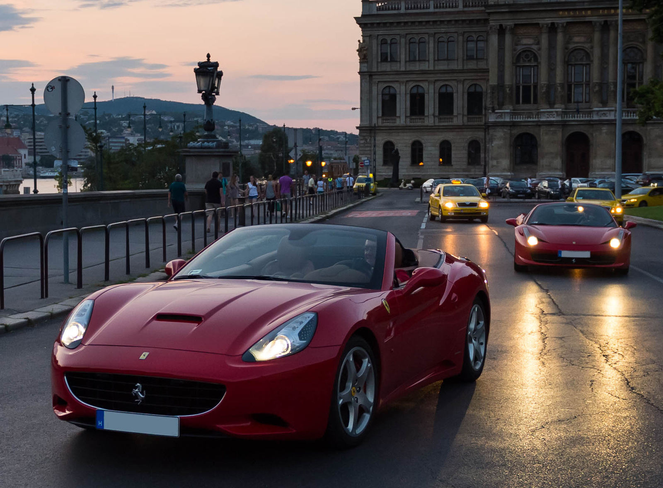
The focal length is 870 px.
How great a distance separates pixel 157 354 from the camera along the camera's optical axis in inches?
180

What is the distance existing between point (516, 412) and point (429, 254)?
1.65 meters

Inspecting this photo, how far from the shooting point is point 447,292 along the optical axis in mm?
6484

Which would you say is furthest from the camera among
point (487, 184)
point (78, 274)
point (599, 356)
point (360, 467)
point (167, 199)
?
point (487, 184)

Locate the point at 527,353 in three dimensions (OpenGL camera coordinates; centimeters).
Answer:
(183, -102, -816)

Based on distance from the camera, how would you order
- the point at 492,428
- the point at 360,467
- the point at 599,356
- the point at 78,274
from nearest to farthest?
the point at 360,467 < the point at 492,428 < the point at 599,356 < the point at 78,274

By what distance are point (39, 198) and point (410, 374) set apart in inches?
618

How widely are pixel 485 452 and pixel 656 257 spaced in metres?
15.2

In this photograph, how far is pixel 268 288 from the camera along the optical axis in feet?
17.8

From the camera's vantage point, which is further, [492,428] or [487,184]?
[487,184]

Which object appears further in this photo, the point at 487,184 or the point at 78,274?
the point at 487,184

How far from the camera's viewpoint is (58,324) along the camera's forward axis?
995 cm

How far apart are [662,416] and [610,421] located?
0.43m

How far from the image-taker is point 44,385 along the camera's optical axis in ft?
22.4

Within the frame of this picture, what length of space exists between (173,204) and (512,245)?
9.73 m

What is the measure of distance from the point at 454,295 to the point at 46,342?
4.48 metres

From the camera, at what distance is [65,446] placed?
16.7ft

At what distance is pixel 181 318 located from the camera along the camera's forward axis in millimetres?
4906

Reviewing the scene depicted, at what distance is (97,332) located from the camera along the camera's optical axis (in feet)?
16.1

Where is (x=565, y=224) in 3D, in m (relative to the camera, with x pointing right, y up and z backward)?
(4.26, 0.36, -15.88)

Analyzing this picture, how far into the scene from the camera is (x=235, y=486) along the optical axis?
4352 mm

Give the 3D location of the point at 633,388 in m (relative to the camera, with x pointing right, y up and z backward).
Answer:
(2.33, -1.12, -6.72)

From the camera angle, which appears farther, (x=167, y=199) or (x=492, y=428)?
(x=167, y=199)
